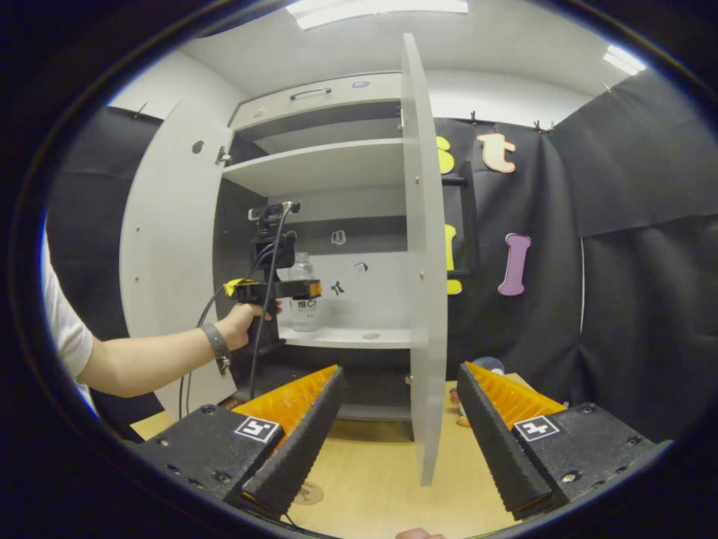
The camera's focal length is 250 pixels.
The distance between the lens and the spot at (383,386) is 25.4 inches.
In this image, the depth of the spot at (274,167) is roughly 21.1 inches.
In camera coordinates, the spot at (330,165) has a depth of 21.7 inches.
